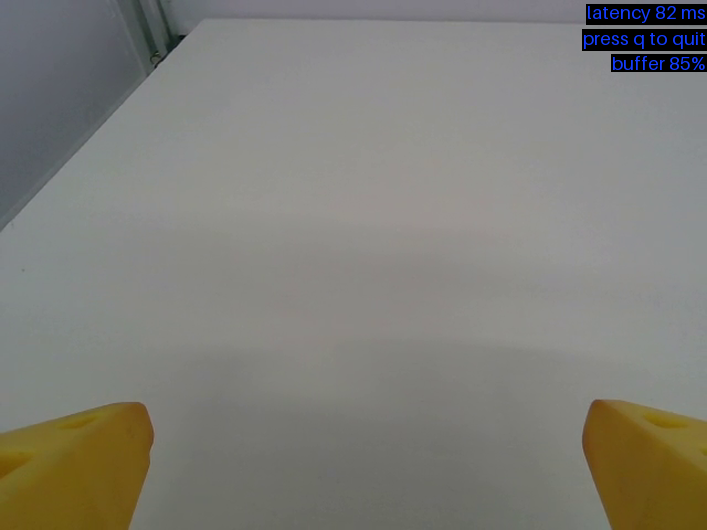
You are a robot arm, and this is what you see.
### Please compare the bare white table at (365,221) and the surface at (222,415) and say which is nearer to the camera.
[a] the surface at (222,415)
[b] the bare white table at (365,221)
a

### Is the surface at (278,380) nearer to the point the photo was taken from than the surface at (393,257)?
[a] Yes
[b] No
a

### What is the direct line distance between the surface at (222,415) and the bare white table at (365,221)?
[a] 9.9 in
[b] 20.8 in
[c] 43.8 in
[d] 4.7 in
d

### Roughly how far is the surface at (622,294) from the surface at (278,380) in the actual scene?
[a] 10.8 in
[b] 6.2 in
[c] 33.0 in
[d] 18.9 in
b

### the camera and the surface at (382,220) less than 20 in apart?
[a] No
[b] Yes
b

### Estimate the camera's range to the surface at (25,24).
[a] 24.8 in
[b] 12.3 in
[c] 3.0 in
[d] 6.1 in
b

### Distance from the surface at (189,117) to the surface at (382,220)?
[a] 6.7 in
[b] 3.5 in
a

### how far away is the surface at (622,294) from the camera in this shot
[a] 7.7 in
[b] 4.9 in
a

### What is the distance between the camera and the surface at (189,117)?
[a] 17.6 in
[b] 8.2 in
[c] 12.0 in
c

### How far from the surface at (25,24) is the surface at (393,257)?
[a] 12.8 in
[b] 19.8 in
a

